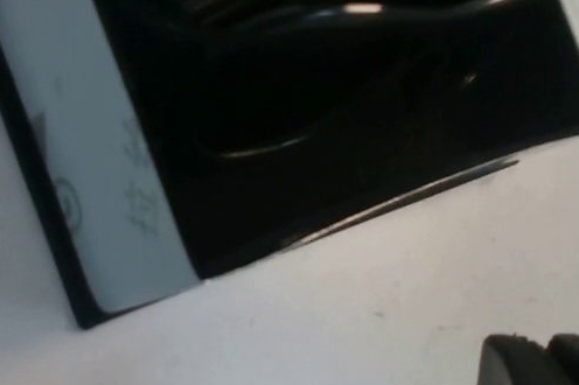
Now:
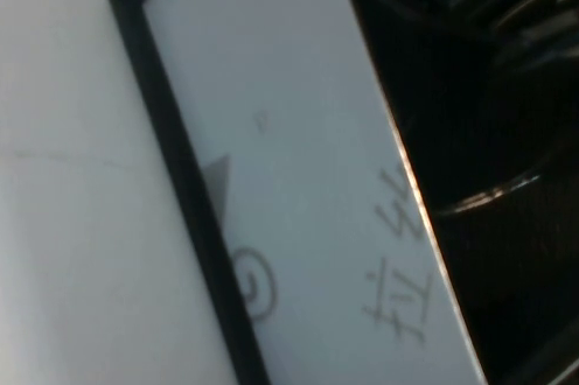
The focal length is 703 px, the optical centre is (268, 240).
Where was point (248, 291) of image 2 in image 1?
[65, 209]
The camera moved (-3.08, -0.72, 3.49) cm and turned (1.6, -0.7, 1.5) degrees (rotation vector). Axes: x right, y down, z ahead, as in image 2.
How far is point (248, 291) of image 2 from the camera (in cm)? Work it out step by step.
In image 1: (65, 209)
Lens distortion: small
With the camera's turn undone = (65, 209) rotated by (-1.6, 0.7, -1.5) degrees = (74, 234)
Shift in x = 74 - 248 = -174 px
Pixels from centre = 74 - 268 = -194 px
Depth = (focal length * move right - pixels from centre * move ahead) / shift = (703 * (-3.08) - (-194) * 3.49) / (-174) = (-2165.24 - (-677.06)) / (-174) = -1488.18 / (-174) = 8.6 cm
